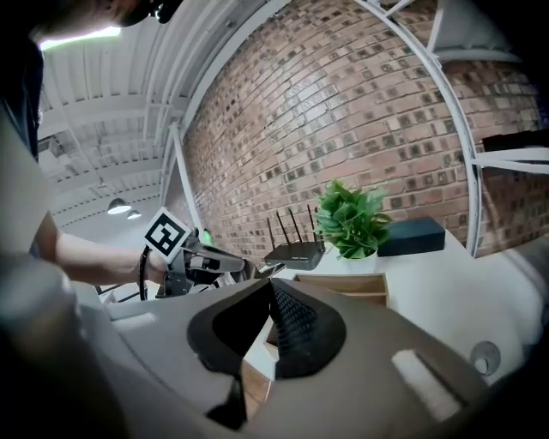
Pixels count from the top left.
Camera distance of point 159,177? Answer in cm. Approximately 265.8 cm
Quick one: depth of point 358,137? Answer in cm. Approximately 42.3 cm
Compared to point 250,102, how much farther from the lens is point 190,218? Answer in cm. Approximately 141.8 cm
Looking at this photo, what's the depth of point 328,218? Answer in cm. Approximately 31.9 cm
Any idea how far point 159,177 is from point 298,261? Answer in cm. Approximately 392.6 cm
